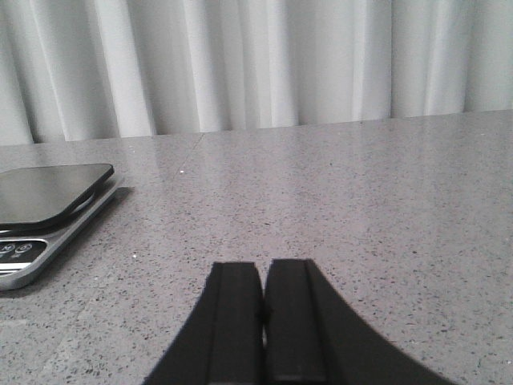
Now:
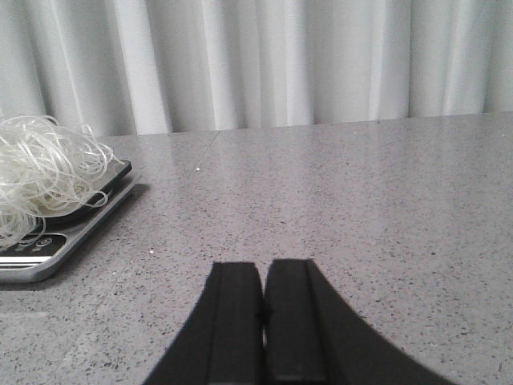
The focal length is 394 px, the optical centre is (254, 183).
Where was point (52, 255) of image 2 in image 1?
[32, 261]
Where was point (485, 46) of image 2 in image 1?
[464, 47]
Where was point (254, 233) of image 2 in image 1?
[238, 234]
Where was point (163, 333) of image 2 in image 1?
[145, 338]
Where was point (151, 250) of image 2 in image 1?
[134, 254]
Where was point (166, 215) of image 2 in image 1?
[149, 218]
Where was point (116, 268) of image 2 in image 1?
[98, 273]
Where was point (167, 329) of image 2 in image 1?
[149, 334]
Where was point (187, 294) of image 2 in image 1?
[170, 298]
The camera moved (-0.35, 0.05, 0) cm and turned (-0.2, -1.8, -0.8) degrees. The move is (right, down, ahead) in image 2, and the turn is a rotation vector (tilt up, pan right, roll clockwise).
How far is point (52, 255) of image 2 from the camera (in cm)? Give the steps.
In image 1: (32, 261)
Lens distortion: small
Without the rotation = (32, 261) rotated by (0.2, 1.8, 0.8) degrees = (47, 255)
Parallax in x = 47 - 52 = -5 px, too small to triangulate
Depth ≈ 30.5 cm
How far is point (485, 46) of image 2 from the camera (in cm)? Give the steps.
In image 1: (464, 47)
Lens distortion: small
Without the rotation = (464, 47) rotated by (0.2, 1.8, 0.8) degrees = (482, 46)
Parallax in x = 482 - 485 = -3 px, too small to triangulate
Depth ≈ 64.5 cm
